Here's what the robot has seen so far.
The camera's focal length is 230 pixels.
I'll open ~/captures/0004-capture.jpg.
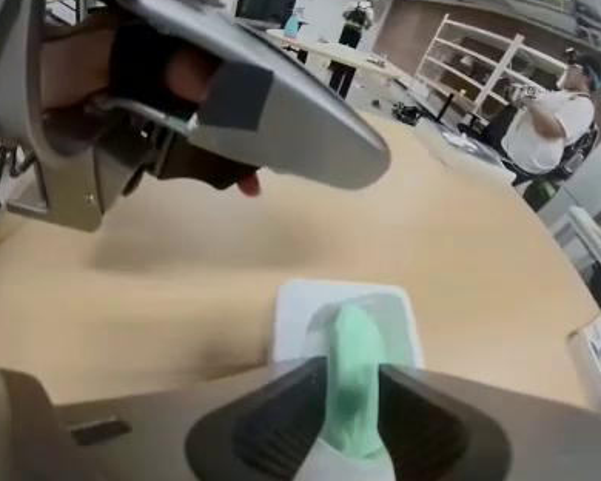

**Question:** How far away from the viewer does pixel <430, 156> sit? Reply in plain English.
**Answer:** 17.5 inches.

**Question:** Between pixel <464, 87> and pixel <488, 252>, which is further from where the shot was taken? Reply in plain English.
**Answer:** Pixel <464, 87> is the more distant one.

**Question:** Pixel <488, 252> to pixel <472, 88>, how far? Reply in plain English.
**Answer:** About 177.2 inches.

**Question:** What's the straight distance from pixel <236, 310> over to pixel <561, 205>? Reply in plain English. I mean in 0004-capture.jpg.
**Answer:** My estimate is 127.1 inches.

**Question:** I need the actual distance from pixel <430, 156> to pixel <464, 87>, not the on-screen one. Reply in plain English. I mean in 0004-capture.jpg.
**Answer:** approx 176.0 inches

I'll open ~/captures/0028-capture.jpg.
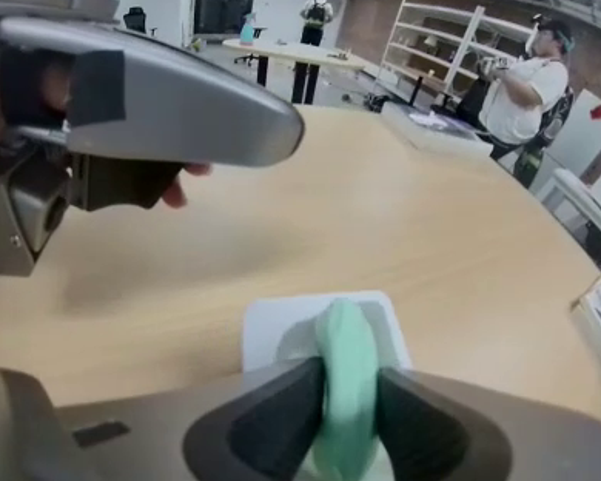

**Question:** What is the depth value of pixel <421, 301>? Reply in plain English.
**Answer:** Looks like 7.8 inches.

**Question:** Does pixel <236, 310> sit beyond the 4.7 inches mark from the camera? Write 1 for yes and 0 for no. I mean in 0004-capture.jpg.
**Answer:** 1

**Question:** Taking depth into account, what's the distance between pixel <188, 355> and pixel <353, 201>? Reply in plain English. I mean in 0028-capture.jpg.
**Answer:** Best guess: 9.4 inches.

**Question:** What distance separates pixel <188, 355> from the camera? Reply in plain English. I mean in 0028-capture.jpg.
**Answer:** Looks like 6.1 inches.

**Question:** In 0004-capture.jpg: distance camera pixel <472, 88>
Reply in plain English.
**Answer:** About 113.0 inches.

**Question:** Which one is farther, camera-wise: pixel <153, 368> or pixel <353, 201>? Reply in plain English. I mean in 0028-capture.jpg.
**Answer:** Pixel <353, 201> is more distant.

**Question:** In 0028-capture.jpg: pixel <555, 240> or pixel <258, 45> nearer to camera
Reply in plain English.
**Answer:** Pixel <555, 240> is closest.

